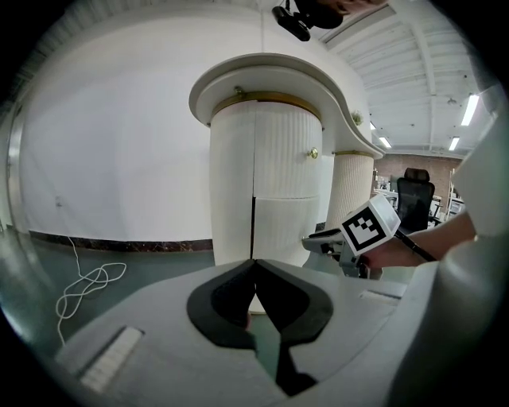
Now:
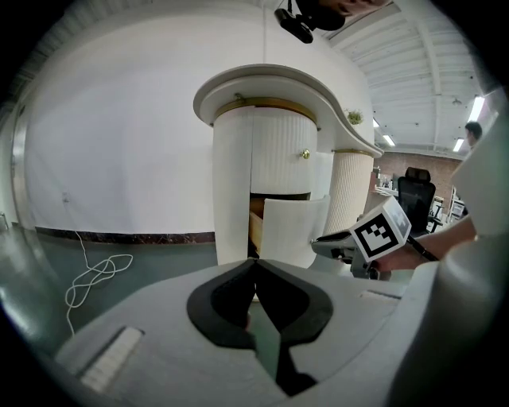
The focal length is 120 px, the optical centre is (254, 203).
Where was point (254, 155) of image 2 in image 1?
[256, 154]
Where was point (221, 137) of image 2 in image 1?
[219, 135]
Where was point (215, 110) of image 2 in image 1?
[213, 107]
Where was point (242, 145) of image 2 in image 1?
[242, 142]
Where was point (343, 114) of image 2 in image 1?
[348, 110]
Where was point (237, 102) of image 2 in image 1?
[237, 96]
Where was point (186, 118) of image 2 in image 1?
[182, 120]
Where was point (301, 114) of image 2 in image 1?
[306, 110]
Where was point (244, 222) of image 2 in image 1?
[246, 229]
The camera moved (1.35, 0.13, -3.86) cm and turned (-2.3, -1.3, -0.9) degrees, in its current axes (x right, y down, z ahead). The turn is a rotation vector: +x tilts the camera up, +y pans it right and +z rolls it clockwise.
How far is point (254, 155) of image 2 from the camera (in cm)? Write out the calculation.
Match in image 1: (256, 154)
Lens distortion: small
With the camera's turn undone = (256, 154) rotated by (2.3, 1.3, 0.9) degrees = (260, 148)
Disparity in y = 148 - 155 = -7 px, too small to triangulate
Depth by eye: about 29.3 cm
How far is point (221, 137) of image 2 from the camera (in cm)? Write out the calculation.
Match in image 1: (219, 135)
Lens distortion: too large to triangulate
Depth by eye: about 32.7 cm
